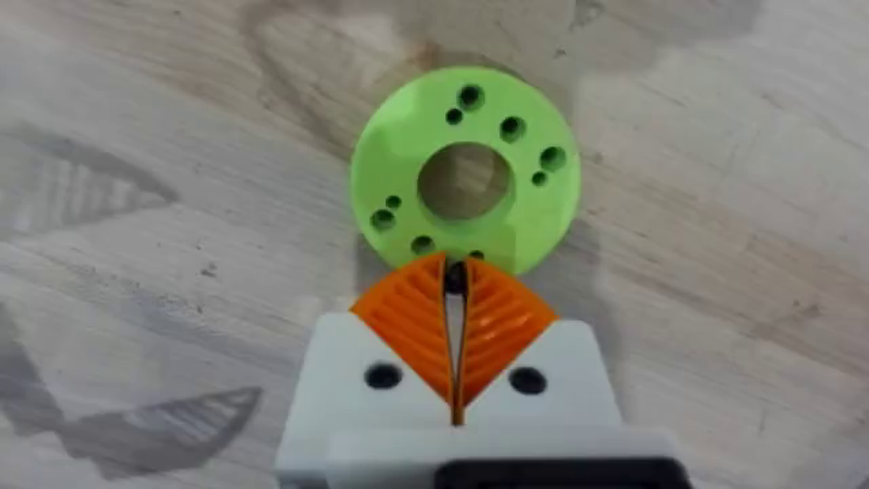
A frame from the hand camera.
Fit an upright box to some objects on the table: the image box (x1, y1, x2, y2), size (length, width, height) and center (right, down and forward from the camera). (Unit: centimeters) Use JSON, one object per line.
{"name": "green plastic ring", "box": [350, 67, 580, 274], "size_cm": [8.1, 7.5, 3.7], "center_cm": [1.0, -2.8, 18.8]}

